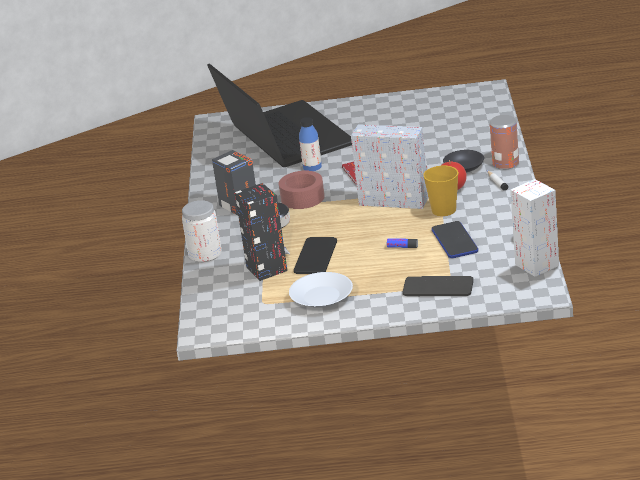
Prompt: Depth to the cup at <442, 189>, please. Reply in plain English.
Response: Roughly 406 centimetres from the viewpoint.

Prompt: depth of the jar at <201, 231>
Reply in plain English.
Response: Roughly 400 centimetres from the viewpoint.

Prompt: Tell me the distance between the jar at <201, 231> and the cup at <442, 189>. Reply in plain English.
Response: I get 57 centimetres.

